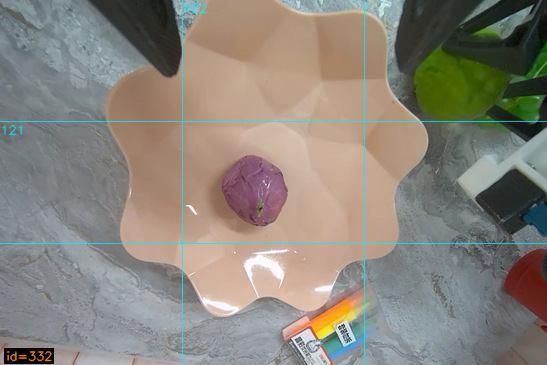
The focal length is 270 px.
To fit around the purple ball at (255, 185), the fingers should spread 5.6 cm.
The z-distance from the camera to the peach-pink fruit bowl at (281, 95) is 23.6 cm.
